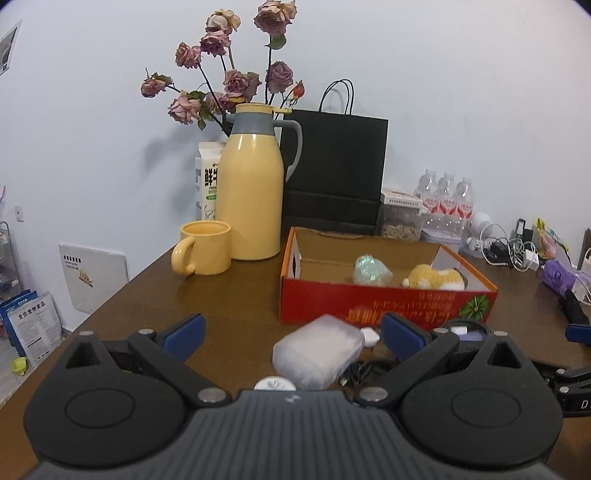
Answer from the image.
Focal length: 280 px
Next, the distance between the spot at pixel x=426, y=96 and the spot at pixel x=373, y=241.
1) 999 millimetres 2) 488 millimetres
2
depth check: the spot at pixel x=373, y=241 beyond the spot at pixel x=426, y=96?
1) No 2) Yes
1
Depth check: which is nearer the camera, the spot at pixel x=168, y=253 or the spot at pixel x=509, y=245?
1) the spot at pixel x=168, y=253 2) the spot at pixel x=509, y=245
1
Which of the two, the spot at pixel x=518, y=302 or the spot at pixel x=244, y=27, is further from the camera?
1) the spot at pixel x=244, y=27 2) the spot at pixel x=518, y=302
1
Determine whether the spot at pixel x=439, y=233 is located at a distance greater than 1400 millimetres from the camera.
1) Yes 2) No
2
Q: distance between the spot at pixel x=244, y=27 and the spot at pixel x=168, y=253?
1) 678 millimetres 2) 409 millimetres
1
